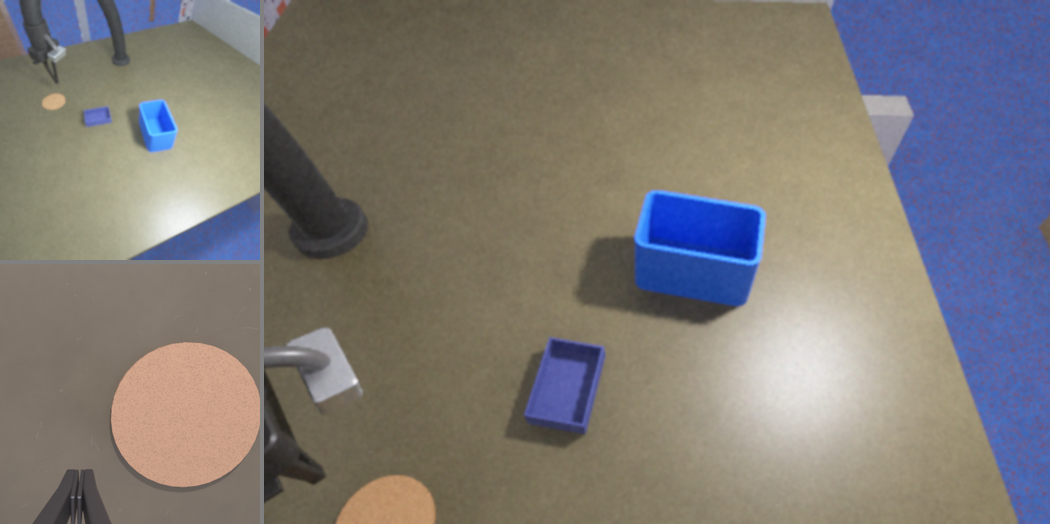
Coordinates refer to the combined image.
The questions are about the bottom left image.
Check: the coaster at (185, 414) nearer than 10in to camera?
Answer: Yes.
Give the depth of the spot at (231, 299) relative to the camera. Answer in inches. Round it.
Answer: 7
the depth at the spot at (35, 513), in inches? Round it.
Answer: 8
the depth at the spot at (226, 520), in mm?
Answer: 208
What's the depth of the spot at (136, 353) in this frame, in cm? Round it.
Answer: 18
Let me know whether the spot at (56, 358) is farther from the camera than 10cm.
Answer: Yes.
